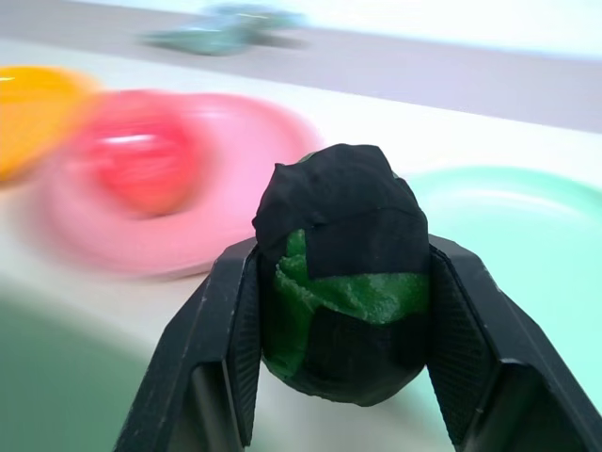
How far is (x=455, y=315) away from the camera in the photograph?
0.219ft

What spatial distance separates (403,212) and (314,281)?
0.023 metres

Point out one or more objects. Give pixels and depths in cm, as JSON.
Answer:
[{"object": "dark green glossy ball", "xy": [340, 273], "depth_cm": 7.1}]

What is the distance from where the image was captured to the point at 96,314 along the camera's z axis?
7.73 inches

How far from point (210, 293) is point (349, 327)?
1.05 inches

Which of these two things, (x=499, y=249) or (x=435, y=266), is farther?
(x=499, y=249)

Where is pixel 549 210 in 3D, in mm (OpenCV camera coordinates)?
(164, -10, 238)

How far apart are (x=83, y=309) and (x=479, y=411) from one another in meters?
0.200

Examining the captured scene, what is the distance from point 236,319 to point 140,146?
0.225m

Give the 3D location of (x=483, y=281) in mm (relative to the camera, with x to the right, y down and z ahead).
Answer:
(35, 10, 68)

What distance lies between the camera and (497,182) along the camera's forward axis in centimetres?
25.3

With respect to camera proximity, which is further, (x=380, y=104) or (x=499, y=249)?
(x=380, y=104)

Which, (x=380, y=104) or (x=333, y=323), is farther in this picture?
(x=380, y=104)

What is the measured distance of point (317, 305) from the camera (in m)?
0.071

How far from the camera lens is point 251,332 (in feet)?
0.229

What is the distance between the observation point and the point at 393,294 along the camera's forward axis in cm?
7.2

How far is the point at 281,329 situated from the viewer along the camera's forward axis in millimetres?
75

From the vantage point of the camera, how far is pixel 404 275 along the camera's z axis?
0.243 ft
